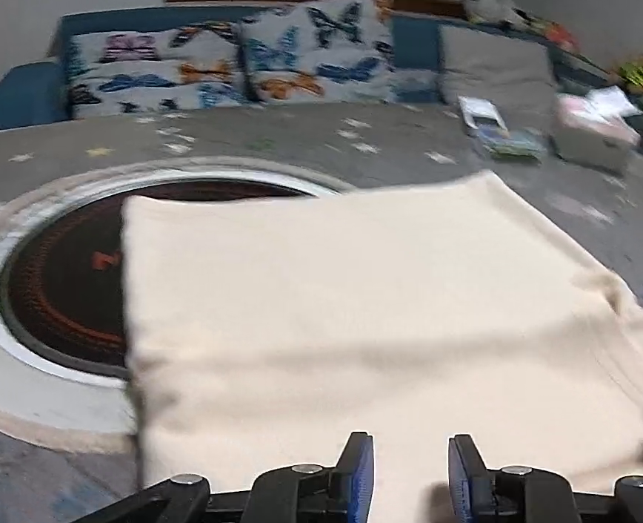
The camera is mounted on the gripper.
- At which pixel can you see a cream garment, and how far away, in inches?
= (349,311), 10.6 inches
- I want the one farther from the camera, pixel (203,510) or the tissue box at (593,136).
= tissue box at (593,136)
